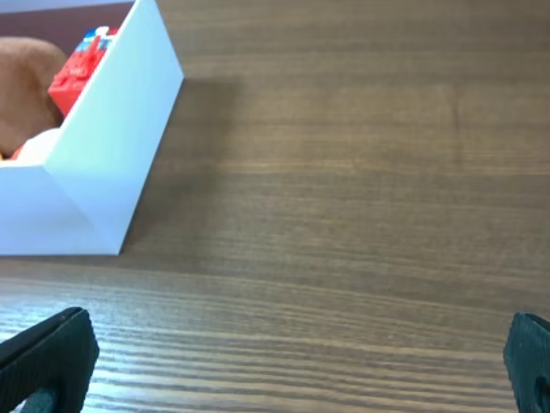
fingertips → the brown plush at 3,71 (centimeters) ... 30.3
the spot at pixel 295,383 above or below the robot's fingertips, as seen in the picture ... below
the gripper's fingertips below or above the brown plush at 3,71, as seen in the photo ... below
